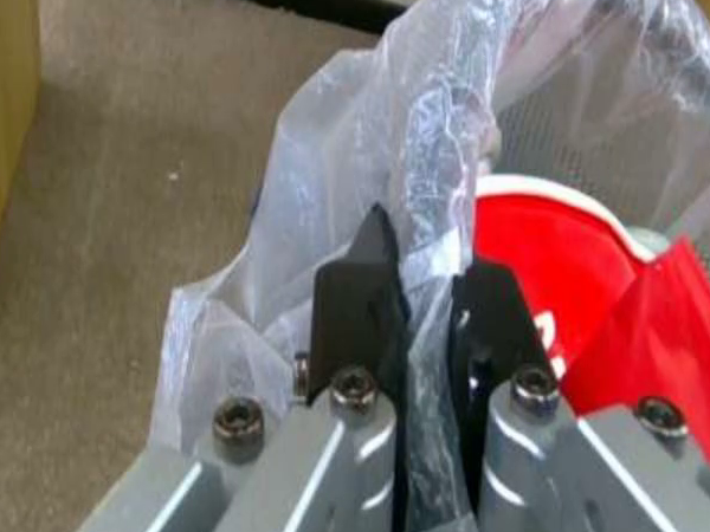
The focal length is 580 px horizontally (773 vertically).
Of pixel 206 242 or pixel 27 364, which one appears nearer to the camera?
pixel 27 364

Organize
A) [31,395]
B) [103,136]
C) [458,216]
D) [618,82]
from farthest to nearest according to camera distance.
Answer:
1. [103,136]
2. [31,395]
3. [618,82]
4. [458,216]

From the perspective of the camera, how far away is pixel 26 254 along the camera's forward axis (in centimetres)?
56.5

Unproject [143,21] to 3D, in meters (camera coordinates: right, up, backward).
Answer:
(-0.302, 0.263, -0.827)

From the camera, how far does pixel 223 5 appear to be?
91.4 cm

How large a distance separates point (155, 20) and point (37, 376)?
476 millimetres

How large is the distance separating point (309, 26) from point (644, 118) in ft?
2.677

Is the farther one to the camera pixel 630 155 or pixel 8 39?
pixel 8 39

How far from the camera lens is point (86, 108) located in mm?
698

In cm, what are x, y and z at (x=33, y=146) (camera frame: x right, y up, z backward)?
(-35.8, 10.1, -64.2)

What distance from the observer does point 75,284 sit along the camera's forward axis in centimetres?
56.4

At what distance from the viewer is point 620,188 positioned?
0.720ft

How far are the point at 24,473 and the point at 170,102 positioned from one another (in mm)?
407

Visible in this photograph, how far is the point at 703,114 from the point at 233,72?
711mm

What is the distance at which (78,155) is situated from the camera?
654 millimetres

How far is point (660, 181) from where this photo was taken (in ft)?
0.704

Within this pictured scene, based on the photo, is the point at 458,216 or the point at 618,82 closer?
the point at 458,216

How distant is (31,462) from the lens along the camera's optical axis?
1.524 ft

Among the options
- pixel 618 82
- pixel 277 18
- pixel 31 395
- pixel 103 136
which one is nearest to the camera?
pixel 618 82

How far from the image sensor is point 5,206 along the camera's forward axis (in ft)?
1.902

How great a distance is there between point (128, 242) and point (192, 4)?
15.69 inches

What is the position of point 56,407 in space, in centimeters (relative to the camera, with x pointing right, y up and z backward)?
(-25.5, -9.0, -49.4)

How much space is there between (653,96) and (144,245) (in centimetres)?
52.8
